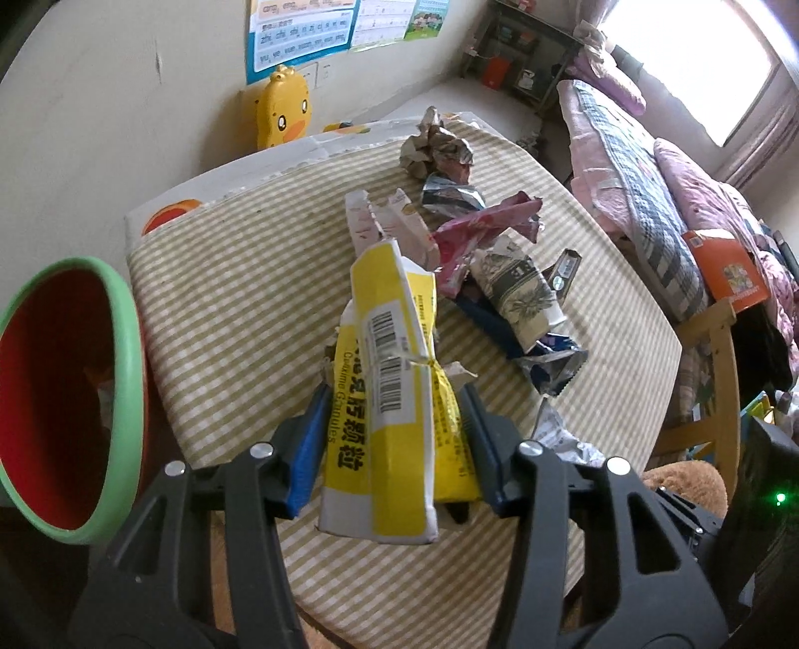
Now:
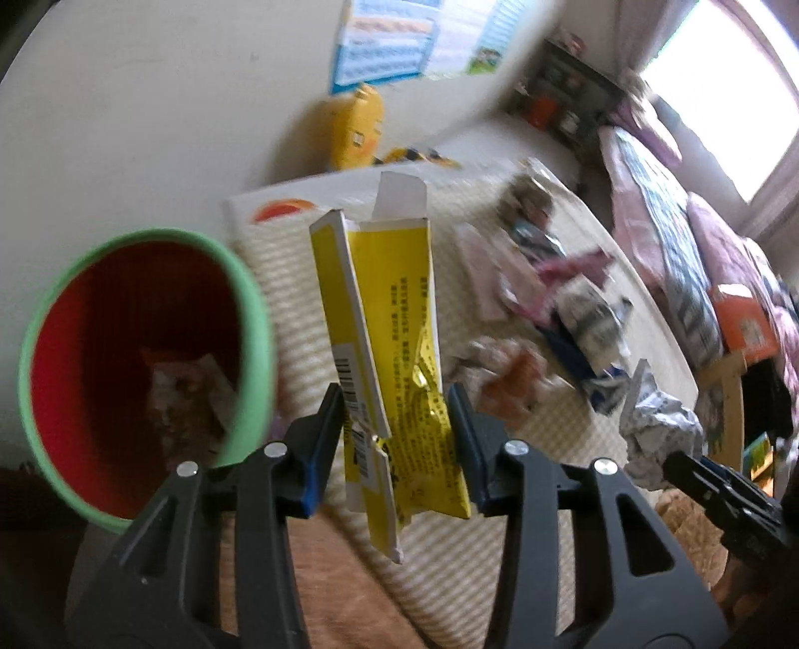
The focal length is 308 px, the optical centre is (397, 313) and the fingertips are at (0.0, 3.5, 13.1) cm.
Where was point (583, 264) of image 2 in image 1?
[501, 215]
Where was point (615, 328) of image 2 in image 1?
[541, 289]
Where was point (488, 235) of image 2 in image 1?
[387, 198]
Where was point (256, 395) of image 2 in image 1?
[127, 409]
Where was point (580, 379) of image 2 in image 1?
[510, 355]
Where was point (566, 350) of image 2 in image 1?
[490, 321]
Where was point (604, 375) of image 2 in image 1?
[539, 349]
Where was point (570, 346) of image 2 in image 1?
[494, 316]
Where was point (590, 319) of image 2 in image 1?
[507, 282]
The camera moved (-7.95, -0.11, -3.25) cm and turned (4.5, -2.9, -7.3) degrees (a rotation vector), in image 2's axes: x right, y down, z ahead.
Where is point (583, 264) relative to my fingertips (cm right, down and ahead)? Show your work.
Same point in image 1: (501, 215)
Lens distortion: too large to triangulate
Depth by eye ≈ 25.7 cm
Right of the camera ≈ 17.9 cm
Down from the camera ≈ -4.7 cm
From the fingertips = (right, down, depth) − fingertips = (17.9, -4.7, 25.7) − (0.0, 3.5, 13.1) = (17.9, -8.2, 12.6) cm
Between the fingers? no
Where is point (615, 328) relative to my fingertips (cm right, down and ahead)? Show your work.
Same point in image 1: (541, 289)
Lens distortion: too large to triangulate
Depth by eye ≈ 20.8 cm
Right of the camera ≈ 18.1 cm
Down from the camera ≈ 1.3 cm
From the fingertips = (right, down, depth) − fingertips = (18.1, 1.3, 20.8) − (0.0, 3.5, 13.1) = (18.1, -2.2, 7.7) cm
Between the fingers? no
